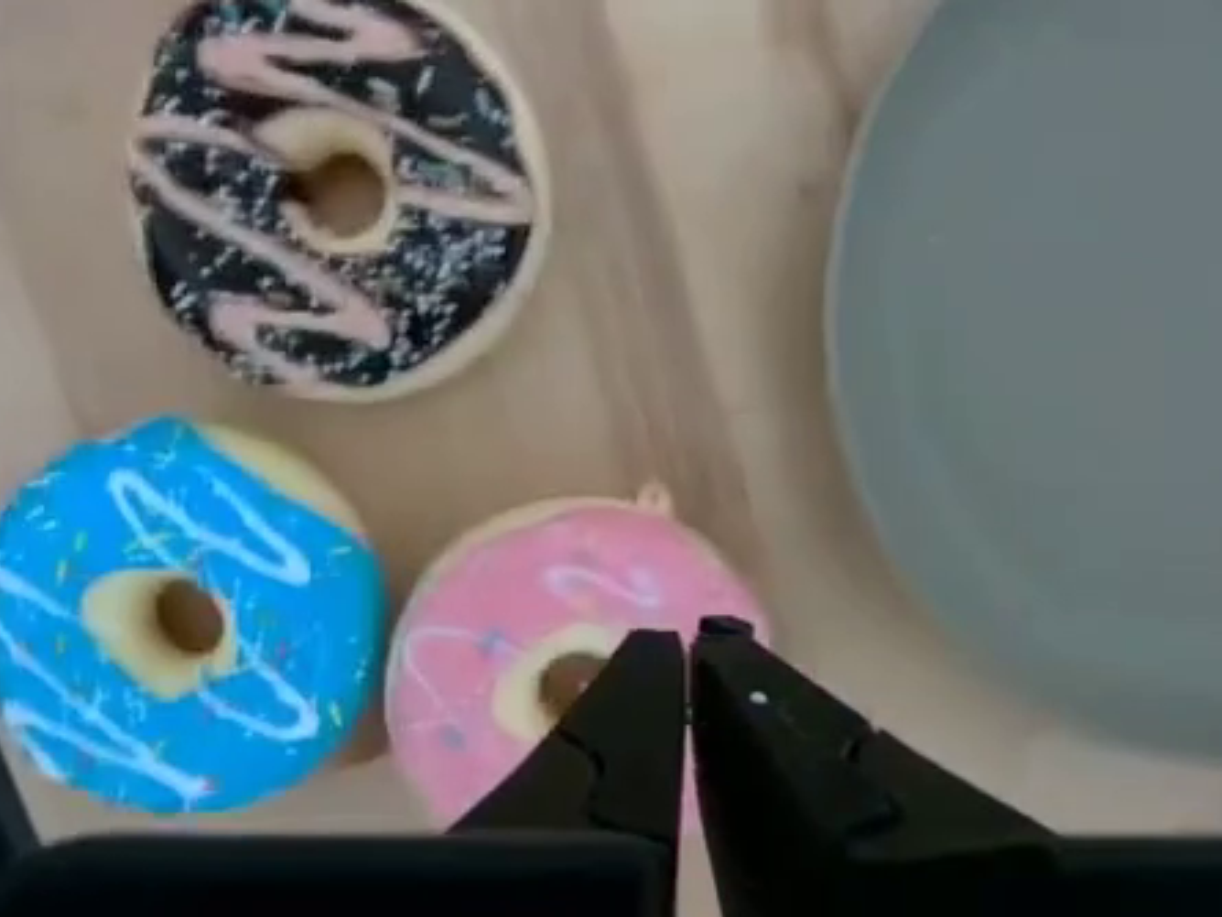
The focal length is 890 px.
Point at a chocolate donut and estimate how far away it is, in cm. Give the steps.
Pixel: (339, 317)
Endpoints: (135, 200), (545, 200)
Size in the image = 545 − 135 = 410 px
Real size ≈ 7.7 cm
Distance = focal length × real size ÷ size in the image = 890 × 7.7 ÷ 410 = 16.7 cm
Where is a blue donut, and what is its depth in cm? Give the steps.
Pixel: (149, 506)
Endpoints: (109, 801), (239, 437)
Size in the image = √((239 − 109)² + (801 − 437)²) = 387 px
Real size ≈ 7.9 cm
Distance = focal length × real size ÷ size in the image = 890 × 7.9 ÷ 387 = 18.2 cm
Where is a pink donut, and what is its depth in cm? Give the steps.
Pixel: (578, 572)
Endpoints: (389, 719), (699, 537)
Size in the image = √((699 − 389)² + (719 − 537)²) = 359 px
Real size ≈ 7.6 cm
Distance = focal length × real size ÷ size in the image = 890 × 7.6 ÷ 359 = 18.8 cm
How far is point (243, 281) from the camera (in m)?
0.168
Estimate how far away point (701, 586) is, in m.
0.186
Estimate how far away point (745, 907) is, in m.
0.076
